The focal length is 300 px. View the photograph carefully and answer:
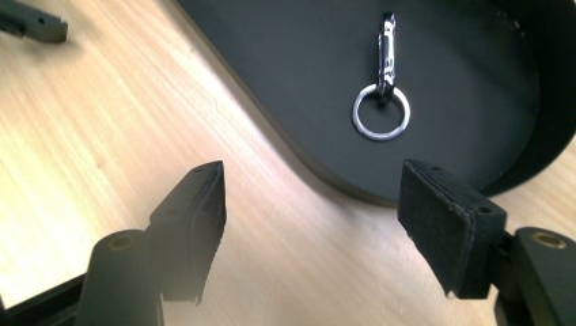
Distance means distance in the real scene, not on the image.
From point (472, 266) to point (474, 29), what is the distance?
0.160 metres

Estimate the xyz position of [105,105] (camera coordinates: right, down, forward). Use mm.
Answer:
(-107, -35, 173)

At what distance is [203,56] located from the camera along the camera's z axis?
0.177 meters

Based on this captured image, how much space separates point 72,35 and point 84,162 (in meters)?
0.085

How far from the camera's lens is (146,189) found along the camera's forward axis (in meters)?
0.161

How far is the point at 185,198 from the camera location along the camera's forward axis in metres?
0.075

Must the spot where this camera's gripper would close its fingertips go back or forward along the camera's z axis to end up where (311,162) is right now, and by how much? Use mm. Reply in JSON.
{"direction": "forward", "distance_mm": 30}

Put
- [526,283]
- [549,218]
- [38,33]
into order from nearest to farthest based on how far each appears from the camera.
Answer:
1. [526,283]
2. [549,218]
3. [38,33]

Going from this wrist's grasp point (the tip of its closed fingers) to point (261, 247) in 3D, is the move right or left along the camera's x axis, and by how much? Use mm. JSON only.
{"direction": "left", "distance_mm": 22}

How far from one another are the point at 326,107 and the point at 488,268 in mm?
115

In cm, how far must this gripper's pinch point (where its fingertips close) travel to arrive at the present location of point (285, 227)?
4.9

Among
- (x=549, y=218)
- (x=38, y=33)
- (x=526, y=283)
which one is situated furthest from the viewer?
(x=38, y=33)

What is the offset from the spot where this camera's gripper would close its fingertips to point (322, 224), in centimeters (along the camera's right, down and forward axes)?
(1.0, 2.3, 4.1)

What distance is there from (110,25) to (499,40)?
23.6 centimetres

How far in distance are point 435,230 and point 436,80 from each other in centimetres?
11.7

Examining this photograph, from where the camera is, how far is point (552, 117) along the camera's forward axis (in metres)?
0.149

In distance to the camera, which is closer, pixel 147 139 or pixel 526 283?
pixel 526 283

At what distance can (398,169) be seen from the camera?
0.515ft

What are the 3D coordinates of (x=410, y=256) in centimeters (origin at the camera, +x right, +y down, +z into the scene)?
(6.2, 4.6, 14.8)

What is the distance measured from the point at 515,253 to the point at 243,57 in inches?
6.26

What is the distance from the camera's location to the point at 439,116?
0.162 meters

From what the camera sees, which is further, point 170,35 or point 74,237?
point 170,35

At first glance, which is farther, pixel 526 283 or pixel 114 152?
pixel 114 152

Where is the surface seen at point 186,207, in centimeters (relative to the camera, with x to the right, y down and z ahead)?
(-2.4, 1.0, 7.1)

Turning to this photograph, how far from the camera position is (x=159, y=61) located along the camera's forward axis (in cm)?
17.8

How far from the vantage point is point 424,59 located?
17.0 centimetres

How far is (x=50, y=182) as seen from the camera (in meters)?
0.164
